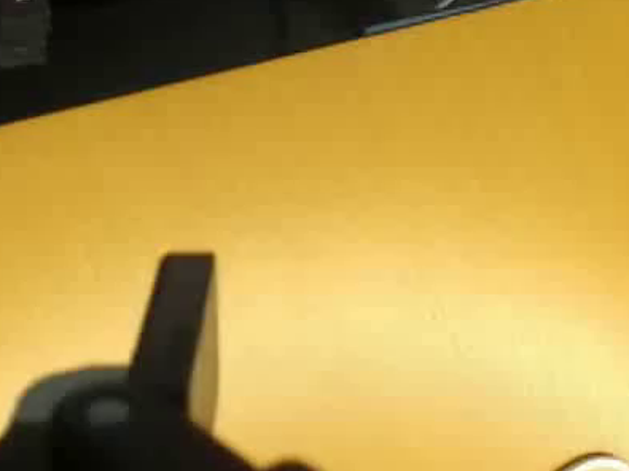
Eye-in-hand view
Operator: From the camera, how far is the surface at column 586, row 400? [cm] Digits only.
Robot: 66.3
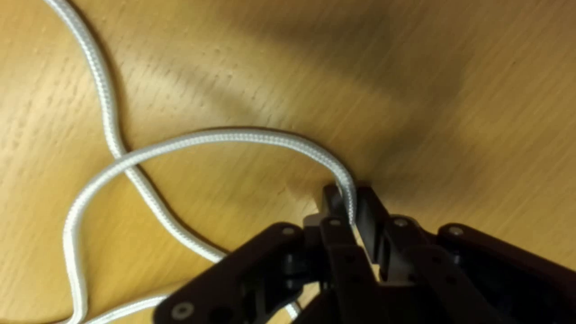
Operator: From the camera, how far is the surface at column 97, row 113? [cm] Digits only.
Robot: 16.0
